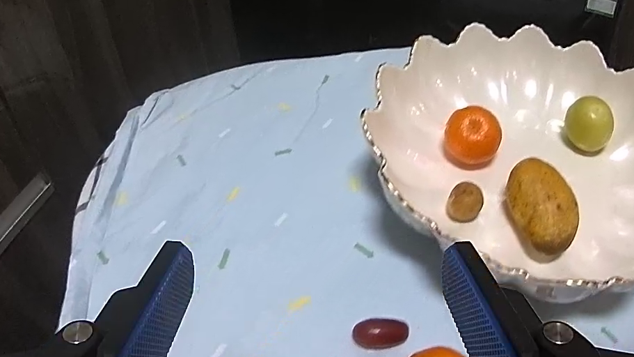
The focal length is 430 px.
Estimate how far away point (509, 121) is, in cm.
36.9
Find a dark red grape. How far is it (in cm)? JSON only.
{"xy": [379, 334], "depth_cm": 23.1}
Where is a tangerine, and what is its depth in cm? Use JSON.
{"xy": [472, 136], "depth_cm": 31.6}
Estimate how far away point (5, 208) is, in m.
0.395
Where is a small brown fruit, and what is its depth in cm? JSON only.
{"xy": [464, 200], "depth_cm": 28.4}
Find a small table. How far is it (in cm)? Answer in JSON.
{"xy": [211, 193], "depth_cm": 33.5}
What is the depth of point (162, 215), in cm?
31.7
